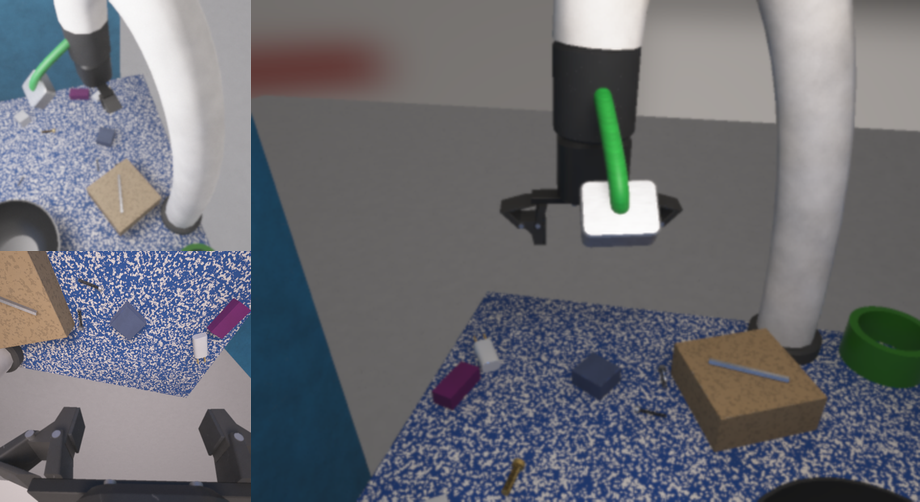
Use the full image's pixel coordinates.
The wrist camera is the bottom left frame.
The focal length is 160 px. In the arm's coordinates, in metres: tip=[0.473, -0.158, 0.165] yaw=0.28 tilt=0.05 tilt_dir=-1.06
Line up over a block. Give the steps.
Block: at (128, 321)
Spot straight below the gripper: (134, 322)
Error right in the picture ≈ -0.010 m
Error up in the picture ≈ 0.002 m
Picture right, in the arm's axes = (cos(yaw), sin(yaw)) = (cos(0.28), sin(0.28)) = (0.961, 0.276)
Picture up, in the arm's axes = (-sin(yaw), cos(yaw)) = (-0.276, 0.961)
Move = error right × picture right + error up × picture up = -0.010 × (0.961, 0.276) + 0.002 × (-0.276, 0.961) = (-0.010, -0.001) m
Target = tip + move = (0.473, -0.158) + (-0.010, -0.001) = (0.463, -0.159) m
Length of the move = √((-0.010)² + (-0.001)²) = 0.010 m
Lined up before the move (within 0.02 m)? 0.010 < 0.02, so yes
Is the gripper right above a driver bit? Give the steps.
Driver bit: at (18, 306)
Spot straight below the gripper: (134, 322)
Error right in the picture ≈ -0.147 m
Error up in the picture ≈ 0.034 m
Picture right, in the arm's axes = (cos(yaw), sin(yaw)) = (cos(0.28), sin(0.28)) = (0.961, 0.276)
Picture up, in the arm's axes = (-sin(yaw), cos(yaw)) = (-0.276, 0.961)
Move = error right × picture right + error up × picture up = -0.147 × (0.961, 0.276) + 0.034 × (-0.276, 0.961) = (-0.151, -0.008) m
Target = tip + move = (0.473, -0.158) + (-0.151, -0.008) = (0.322, -0.166) m
Length of the move = √((-0.151)² + (-0.008)²) = 0.151 m
Lined up (within 0.02 m)? 0.151 ≥ 0.02, so no
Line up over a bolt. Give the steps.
Bolt: at (90, 284)
Spot straight below the gripper: (134, 322)
Error right in the picture ≈ -0.063 m
Error up in the picture ≈ 0.048 m
Picture right, in the arm's axes = (cos(yaw), sin(yaw)) = (cos(0.28), sin(0.28)) = (0.961, 0.276)
Picture up, in the arm's axes = (-sin(yaw), cos(yaw)) = (-0.276, 0.961)
Move = error right × picture right + error up × picture up = -0.063 × (0.961, 0.276) + 0.048 × (-0.276, 0.961) = (-0.074, 0.029) m
Target = tip + move = (0.473, -0.158) + (-0.074, 0.029) = (0.399, -0.129) m
Length of the move = √((-0.074)² + 0.029²) = 0.079 m
Lined up before the move (within 0.02 m)? 0.079 ≥ 0.02, so no
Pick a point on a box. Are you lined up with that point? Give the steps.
Box: at (34, 293)
Spot straight below the gripper: (134, 322)
Error right in the picture ≈ -0.125 m
Error up in the picture ≈ 0.048 m
Picture right, in the arm's axes = (cos(yaw), sin(yaw)) = (cos(0.28), sin(0.28)) = (0.961, 0.276)
Picture up, in the arm's axes = (-sin(yaw), cos(yaw)) = (-0.276, 0.961)
Move = error right × picture right + error up × picture up = -0.125 × (0.961, 0.276) + 0.048 × (-0.276, 0.961) = (-0.133, 0.012) m
Target = tip + move = (0.473, -0.158) + (-0.133, 0.012) = (0.340, -0.146) m
Length of the move = √((-0.133)² + 0.012²) = 0.134 m
Lined up (within 0.02 m)? 0.134 ≥ 0.02, so no
